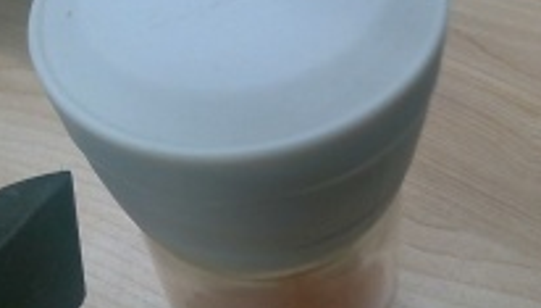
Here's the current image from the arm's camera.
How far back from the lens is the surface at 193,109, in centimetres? 6.4 centimetres.
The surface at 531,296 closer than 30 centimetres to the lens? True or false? True.
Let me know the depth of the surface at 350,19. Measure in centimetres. 6.9 centimetres.
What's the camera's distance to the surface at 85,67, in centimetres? 6.8 centimetres.
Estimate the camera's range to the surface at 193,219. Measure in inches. 2.9 inches.
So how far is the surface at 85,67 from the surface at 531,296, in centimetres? 16.4 centimetres.
